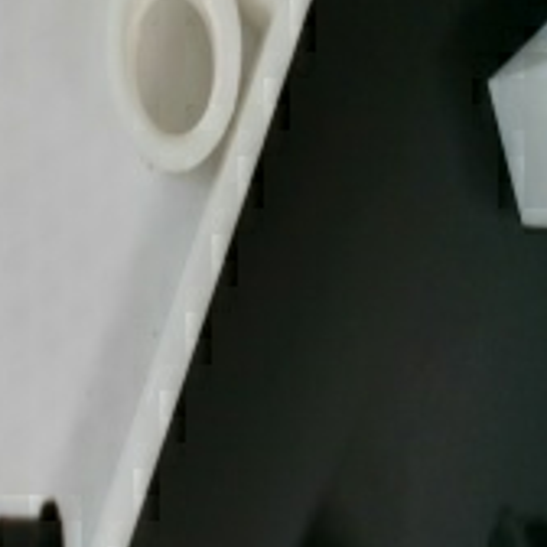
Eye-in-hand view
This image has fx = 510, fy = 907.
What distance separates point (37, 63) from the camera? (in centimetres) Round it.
14 centimetres.
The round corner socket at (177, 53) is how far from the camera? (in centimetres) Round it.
15 centimetres.
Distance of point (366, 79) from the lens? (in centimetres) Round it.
17 centimetres.
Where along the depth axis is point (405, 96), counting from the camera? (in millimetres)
169 millimetres.
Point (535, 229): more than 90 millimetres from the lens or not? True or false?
True.
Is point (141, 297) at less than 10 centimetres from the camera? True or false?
False.
